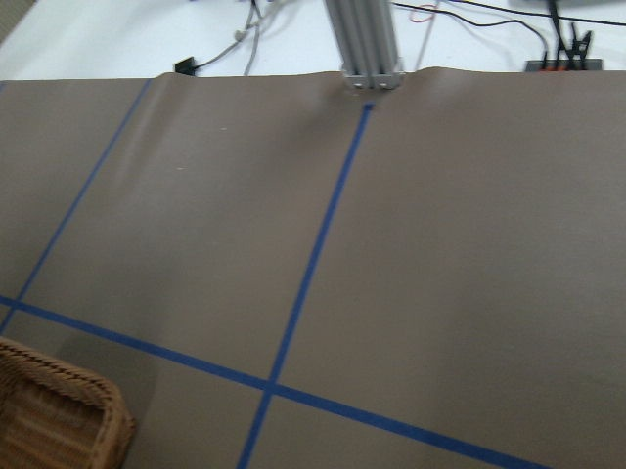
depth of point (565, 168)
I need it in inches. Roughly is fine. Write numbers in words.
Seventeen inches.
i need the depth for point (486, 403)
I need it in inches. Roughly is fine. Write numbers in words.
Fifteen inches.
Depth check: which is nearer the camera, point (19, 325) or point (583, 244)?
Point (583, 244).
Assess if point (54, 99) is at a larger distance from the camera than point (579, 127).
Yes.
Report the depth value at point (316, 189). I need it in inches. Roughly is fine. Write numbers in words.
Twenty-one inches.
